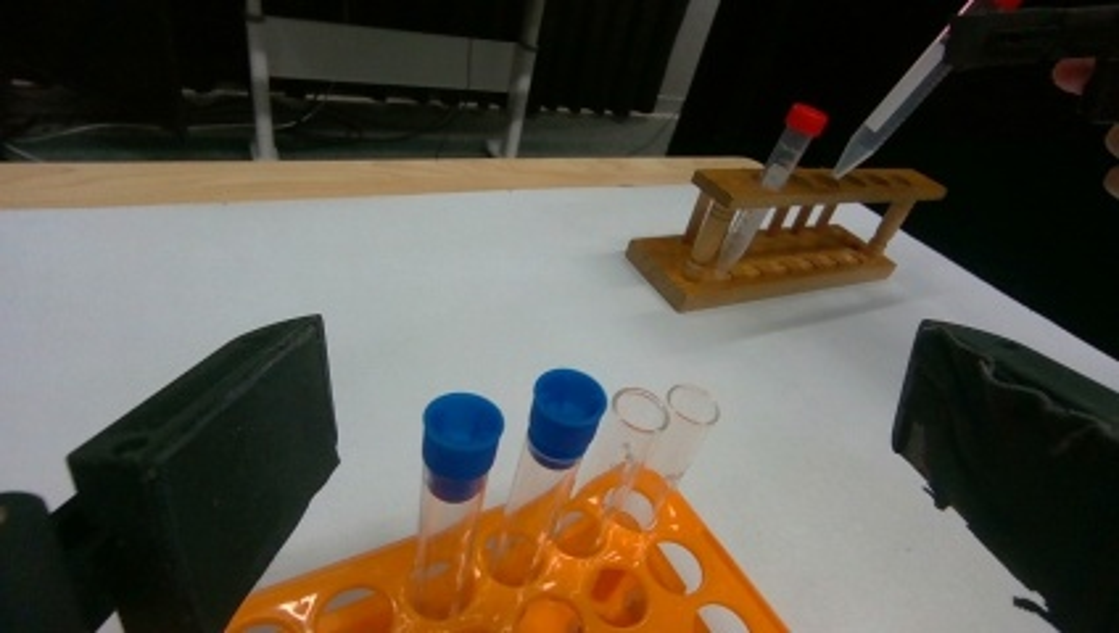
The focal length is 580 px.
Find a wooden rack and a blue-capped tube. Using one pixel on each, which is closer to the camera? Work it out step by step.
Wooden rack: pixel (806, 257), depth: about 45.4 cm
Blue-capped tube: pixel (568, 396), depth: about 12.8 cm
Depths: 12.8 < 45.4
Closer: blue-capped tube
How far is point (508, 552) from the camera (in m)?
0.156
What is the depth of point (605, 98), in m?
2.593
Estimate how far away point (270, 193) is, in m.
0.412
